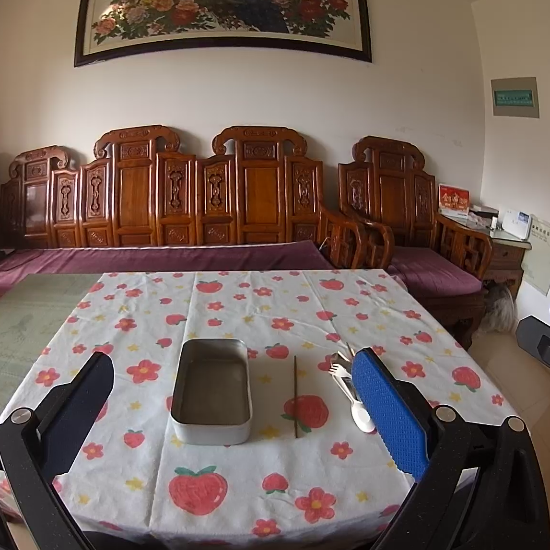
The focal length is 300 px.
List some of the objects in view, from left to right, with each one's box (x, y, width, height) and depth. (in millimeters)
1. metal rectangular container: [170, 339, 82, 106]; 471 mm
2. white plastic fork: [329, 363, 46, 70]; 410 mm
3. carved wooden sofa: [339, 137, 153, 211]; 1543 mm

